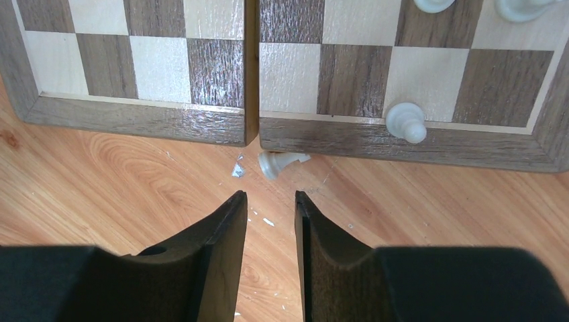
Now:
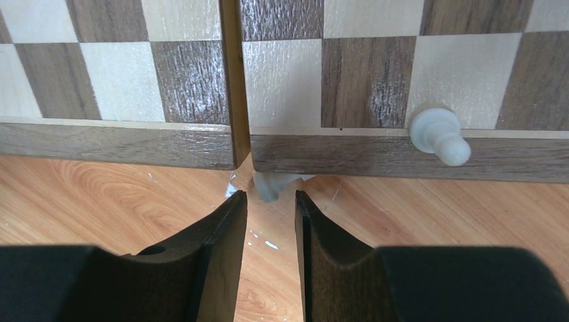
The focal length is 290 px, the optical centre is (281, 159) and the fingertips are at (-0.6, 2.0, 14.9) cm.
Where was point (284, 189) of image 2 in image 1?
[283, 169]
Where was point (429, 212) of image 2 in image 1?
[404, 197]
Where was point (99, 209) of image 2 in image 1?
[119, 183]
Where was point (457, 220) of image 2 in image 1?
[428, 205]
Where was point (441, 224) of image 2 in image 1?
[414, 208]
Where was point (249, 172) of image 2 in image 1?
[254, 154]
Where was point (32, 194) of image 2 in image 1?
[61, 166]
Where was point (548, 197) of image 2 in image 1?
[500, 187]
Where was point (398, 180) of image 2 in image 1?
[379, 166]
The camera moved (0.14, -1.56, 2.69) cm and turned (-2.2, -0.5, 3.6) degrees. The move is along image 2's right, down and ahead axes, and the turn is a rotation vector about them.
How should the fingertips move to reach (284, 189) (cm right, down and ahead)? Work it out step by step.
Same point in image 1: (283, 169)
Lens distortion: small
Without the rotation = (283, 169) rotated by (2.2, 0.5, -3.6) degrees = (286, 158)
Parallax in y = 158 − 189 = -31 px
Pixels from centre = 158 − 159 = -1 px
Depth = (focal length × move down − pixels from centre × move ahead) / parallax = (290 × (-1.56) − (-1) × 2.69) / (-31) = (-452.4 − (-2.69)) / (-31) = -449.71 / (-31) = 14.5 cm
Right of the camera = (x − centre x) × depth / focal length = (284 − 281) × 14.5 / 290 = 0.1 cm
Down from the camera = (y − centre y) × depth / focal length = (189 − 159) × 14.5 / 290 = 1.5 cm
From the fingertips = (right, down, depth) − fingertips = (0.1, 1.5, 14.5) − (-0.6, 2.0, 14.9) = (0.7, -0.5, -0.4) cm
Between the fingers? yes
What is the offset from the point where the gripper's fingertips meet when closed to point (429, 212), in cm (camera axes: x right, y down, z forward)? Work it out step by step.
Same point in image 1: (404, 197)
Lens distortion: small
Without the rotation = (404, 197) rotated by (2.2, 0.5, -3.6) degrees = (408, 178)
Parallax in y = 178 − 212 = -34 px
Pixels from centre = 178 − 159 = 19 px
Depth = (focal length × move down − pixels from centre × move ahead) / parallax = (290 × (-1.56) − 19 × 2.69) / (-34) = (-452.4 − 51.11) / (-34) = -503.51 / (-34) = 14.8 cm
Right of the camera = (x − centre x) × depth / focal length = (429 − 281) × 14.8 / 290 = 7.6 cm
Down from the camera = (y − centre y) × depth / focal length = (212 − 159) × 14.8 / 290 = 2.7 cm
From the fingertips = (right, down, depth) − fingertips = (7.6, 2.7, 14.8) − (-0.6, 2.0, 14.9) = (8.2, 0.7, -0.1) cm
Between the fingers? no
